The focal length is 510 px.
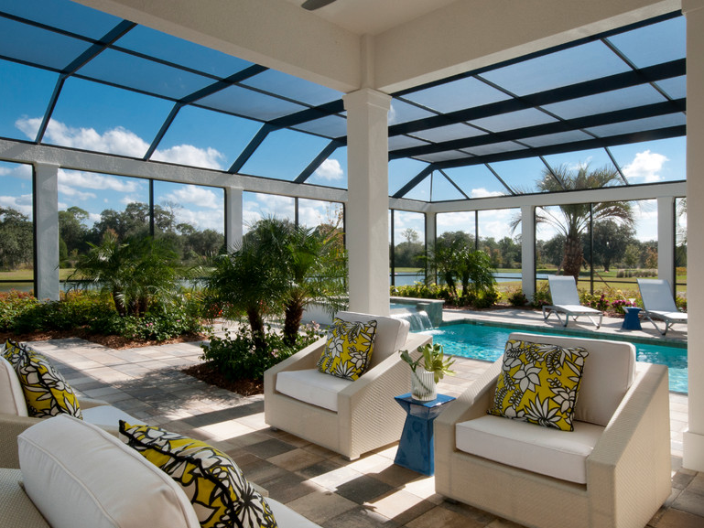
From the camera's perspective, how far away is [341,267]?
5566 millimetres

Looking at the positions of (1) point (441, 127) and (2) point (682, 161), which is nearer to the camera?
(1) point (441, 127)

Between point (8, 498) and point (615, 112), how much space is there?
30.6ft

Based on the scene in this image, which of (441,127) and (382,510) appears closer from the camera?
(382,510)

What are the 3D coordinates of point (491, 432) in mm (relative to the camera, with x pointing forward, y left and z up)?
(2802, -737, -900)

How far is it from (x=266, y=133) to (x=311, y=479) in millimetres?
7779

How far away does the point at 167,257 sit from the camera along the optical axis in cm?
859

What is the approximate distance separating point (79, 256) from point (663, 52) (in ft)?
28.1

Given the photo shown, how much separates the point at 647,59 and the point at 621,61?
0.89ft

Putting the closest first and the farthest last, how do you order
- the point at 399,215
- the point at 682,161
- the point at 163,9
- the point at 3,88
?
the point at 163,9 → the point at 3,88 → the point at 682,161 → the point at 399,215

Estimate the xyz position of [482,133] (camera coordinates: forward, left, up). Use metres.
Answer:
(9.63, -2.37, 2.39)

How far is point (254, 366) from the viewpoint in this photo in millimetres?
5321

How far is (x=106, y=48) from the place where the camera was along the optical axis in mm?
6115

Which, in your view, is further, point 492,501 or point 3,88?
point 3,88

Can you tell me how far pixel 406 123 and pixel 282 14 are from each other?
184 inches

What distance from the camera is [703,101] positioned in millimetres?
3511

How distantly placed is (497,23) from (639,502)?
367cm

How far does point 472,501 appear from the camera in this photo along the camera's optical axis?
2.82 metres

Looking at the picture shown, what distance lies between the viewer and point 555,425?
9.29 feet

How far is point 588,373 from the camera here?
3.03m

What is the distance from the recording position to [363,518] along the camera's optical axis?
2.72 meters

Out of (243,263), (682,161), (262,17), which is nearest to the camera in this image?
(262,17)

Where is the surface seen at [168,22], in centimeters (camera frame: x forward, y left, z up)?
(377, 137, 180)
